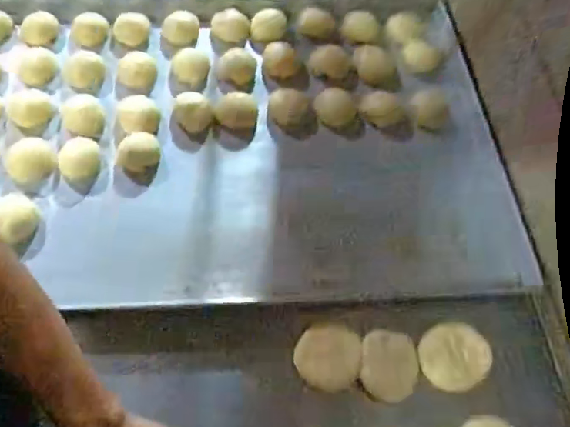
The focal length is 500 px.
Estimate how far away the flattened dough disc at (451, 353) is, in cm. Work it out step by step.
Endpoints: (418, 356), (493, 356)
Actual size ≈ 8.0 cm
Apparent size = 493 - 418 = 75 px
Distance = focal length · actual size / apparent size = 500 · 8.0 / 75 = 53.3 cm
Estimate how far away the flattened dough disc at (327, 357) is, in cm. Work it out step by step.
Endpoints: (293, 357), (361, 357)
Actual size ≈ 7.3 cm
Apparent size = 361 - 293 = 68 px
Distance = focal length · actual size / apparent size = 500 · 7.3 / 68 = 53.7 cm
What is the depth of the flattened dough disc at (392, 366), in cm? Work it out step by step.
Endpoints: (389, 330), (389, 403)
Actual size ≈ 7.8 cm
Apparent size = 403 - 330 = 73 px
Distance = focal length · actual size / apparent size = 500 · 7.8 / 73 = 53.4 cm
